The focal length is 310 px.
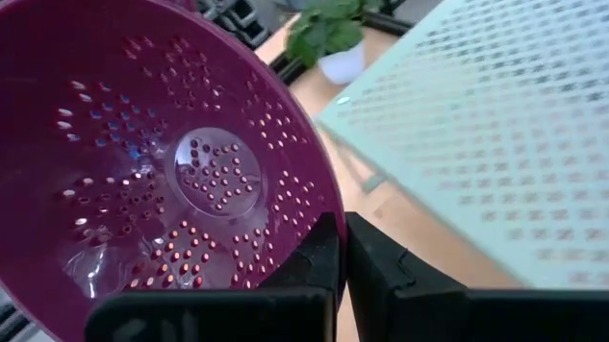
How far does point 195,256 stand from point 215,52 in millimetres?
103

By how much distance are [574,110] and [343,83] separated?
0.358 m

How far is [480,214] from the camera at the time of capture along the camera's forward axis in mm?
186

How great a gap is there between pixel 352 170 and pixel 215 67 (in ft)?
1.066

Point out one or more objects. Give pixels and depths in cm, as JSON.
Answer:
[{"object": "colander", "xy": [162, 189], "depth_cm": 16.2}]

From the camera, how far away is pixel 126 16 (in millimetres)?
104

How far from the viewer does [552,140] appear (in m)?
0.189

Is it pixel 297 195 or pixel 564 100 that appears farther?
pixel 564 100

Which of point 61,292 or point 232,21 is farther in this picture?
point 232,21

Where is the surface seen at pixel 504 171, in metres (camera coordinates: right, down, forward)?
(0.125, 0.000, 0.192)

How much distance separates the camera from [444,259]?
1.056 ft

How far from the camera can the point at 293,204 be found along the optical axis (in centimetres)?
13.7

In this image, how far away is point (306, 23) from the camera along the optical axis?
44.1 centimetres

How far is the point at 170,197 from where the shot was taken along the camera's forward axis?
0.163m

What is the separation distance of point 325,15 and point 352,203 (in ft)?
0.854

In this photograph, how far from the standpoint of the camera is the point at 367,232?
0.086 metres

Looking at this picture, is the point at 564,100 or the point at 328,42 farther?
the point at 328,42

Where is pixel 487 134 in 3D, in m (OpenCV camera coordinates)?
(0.125, -0.025, 0.210)
